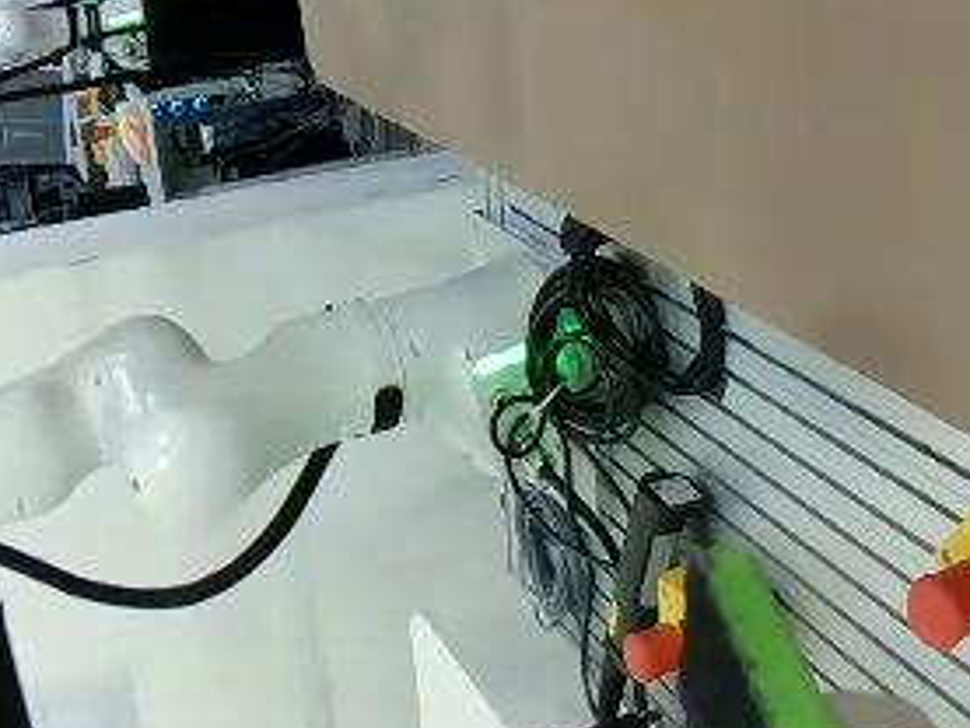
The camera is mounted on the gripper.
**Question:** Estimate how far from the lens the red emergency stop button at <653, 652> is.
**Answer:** About 81.6cm.

